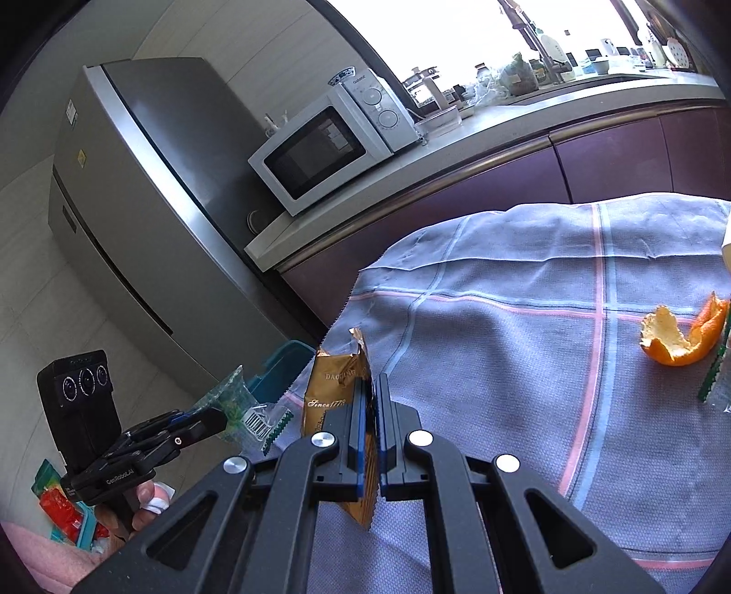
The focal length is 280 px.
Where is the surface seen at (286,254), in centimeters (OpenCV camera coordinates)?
(-20.1, -15.3, 66.6)

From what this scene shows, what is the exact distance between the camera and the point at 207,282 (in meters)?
0.655

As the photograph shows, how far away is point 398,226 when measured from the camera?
22.19 inches

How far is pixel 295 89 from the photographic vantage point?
2.658 feet

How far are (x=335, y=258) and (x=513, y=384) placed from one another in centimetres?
54.9

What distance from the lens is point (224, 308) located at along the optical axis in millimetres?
708

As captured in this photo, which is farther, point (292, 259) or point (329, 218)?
point (292, 259)

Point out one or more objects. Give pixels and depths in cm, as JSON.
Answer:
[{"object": "gold wrapper", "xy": [334, 389], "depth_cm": 13.7}]

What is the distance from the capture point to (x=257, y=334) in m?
0.757

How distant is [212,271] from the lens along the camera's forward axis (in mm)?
630

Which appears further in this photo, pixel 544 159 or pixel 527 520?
pixel 544 159

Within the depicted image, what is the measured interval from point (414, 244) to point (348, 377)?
277 millimetres

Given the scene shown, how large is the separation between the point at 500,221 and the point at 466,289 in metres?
0.099

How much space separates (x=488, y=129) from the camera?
390 mm

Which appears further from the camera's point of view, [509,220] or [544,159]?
[544,159]

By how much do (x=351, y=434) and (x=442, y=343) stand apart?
0.155 meters

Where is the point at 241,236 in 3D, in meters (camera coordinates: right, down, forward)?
(-0.349, -0.221, 0.702)

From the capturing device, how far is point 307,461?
0.068 meters
